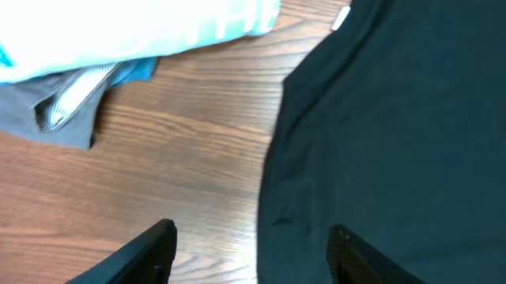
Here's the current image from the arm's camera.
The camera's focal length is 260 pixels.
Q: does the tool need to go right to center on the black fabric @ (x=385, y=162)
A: Yes
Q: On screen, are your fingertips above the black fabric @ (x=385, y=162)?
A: No
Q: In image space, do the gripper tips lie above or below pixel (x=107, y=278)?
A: Above
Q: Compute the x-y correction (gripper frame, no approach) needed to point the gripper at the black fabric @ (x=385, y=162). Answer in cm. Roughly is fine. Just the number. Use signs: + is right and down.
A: 15, 7
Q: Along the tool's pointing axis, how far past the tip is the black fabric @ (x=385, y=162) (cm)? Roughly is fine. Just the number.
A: 18
